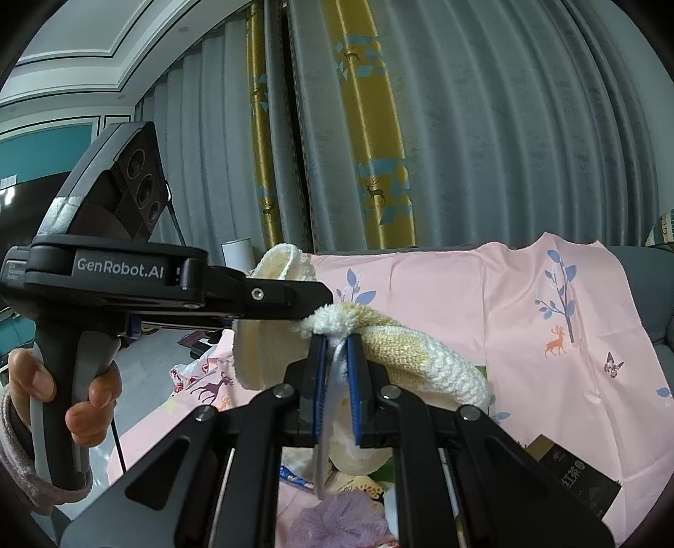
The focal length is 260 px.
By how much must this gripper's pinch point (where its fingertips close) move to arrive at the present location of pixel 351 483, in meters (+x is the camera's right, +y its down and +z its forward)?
(0.016, 0.227, 0.120)

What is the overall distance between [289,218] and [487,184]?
902 millimetres

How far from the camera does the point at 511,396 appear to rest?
347mm

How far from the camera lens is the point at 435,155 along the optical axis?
2.981 ft

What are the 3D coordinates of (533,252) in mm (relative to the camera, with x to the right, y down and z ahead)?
(522, -62, 550)

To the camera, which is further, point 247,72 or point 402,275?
point 247,72

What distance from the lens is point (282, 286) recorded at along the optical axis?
0.370 feet

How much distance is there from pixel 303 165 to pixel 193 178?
862 mm

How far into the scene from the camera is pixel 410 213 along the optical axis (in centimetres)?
106.3

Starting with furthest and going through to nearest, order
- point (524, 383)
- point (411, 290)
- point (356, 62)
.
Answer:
point (356, 62) → point (411, 290) → point (524, 383)

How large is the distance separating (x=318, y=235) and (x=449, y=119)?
81.6 centimetres

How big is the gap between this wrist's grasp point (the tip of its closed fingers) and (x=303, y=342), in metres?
0.019

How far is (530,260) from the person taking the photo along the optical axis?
538 mm

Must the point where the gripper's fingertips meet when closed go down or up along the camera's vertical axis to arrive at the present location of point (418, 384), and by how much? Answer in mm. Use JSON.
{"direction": "down", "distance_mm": 19}

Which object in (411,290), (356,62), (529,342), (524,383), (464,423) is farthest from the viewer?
(356,62)

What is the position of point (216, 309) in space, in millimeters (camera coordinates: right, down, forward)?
(-47, 13, 92)

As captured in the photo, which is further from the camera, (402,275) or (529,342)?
(402,275)

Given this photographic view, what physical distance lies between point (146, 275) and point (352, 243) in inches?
45.74

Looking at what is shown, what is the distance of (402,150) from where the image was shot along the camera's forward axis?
98.8 centimetres

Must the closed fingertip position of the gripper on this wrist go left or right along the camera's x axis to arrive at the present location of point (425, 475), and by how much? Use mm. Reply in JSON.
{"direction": "right", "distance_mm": 19}

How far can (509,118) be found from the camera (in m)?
0.725

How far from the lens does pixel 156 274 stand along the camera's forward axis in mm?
62

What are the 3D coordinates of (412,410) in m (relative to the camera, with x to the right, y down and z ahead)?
(0.023, 0.042, 0.070)

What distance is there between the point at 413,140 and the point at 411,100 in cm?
18.5

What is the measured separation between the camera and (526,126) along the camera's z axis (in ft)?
2.302

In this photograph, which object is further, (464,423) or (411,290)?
(411,290)

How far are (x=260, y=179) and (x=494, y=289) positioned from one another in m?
1.190
